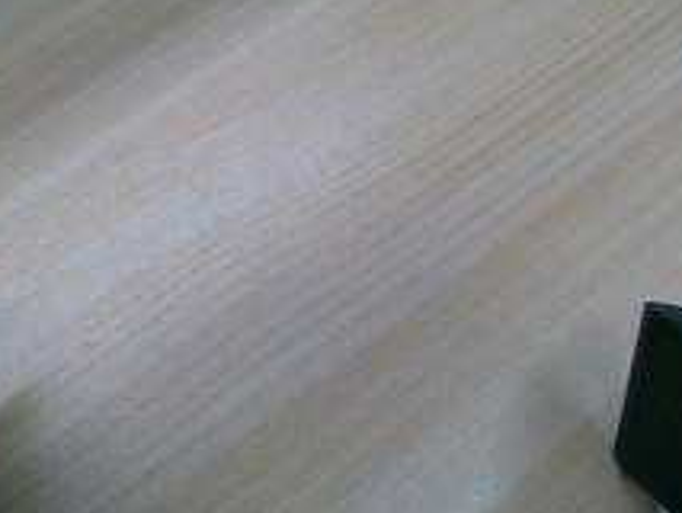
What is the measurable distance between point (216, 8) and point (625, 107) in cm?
10.7

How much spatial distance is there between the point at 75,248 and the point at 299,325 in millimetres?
52

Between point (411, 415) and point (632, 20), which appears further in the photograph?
point (632, 20)

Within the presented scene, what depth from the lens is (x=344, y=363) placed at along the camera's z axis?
0.142 metres

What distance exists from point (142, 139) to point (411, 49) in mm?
75

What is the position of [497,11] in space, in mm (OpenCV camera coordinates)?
(41, -66, 201)

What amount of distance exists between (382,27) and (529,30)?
39 mm

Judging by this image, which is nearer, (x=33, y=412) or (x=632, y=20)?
(x=33, y=412)

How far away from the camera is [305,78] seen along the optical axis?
6.97 inches

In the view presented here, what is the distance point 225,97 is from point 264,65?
0.048 feet

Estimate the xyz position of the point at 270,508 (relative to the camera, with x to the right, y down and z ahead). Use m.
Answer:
(-0.013, 0.046, 0.126)

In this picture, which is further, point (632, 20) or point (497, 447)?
point (632, 20)

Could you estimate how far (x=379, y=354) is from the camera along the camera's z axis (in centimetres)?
14.4

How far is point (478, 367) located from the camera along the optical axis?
0.146m

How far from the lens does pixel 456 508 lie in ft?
0.431

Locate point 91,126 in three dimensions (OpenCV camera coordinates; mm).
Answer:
(-61, -32, 165)

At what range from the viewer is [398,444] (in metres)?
0.136

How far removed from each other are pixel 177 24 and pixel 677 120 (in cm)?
12.8

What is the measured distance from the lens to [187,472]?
127 millimetres

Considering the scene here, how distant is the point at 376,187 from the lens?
166 mm

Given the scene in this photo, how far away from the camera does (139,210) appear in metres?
0.154
